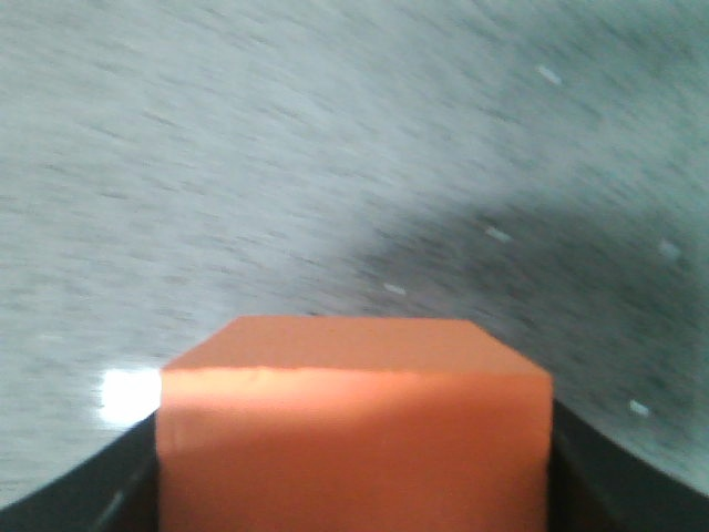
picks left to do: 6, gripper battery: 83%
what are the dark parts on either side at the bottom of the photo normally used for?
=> they look like gripper fingers, which are used for grabbing and holding things.
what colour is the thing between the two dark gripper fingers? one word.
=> orange
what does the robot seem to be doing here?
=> it seems to be gripping or about to grip an orange block.
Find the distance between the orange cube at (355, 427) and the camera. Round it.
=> Roughly 0.08 m from the viewpoint.
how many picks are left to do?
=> 6 picks
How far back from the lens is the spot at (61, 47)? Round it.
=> That's 0.20 m.
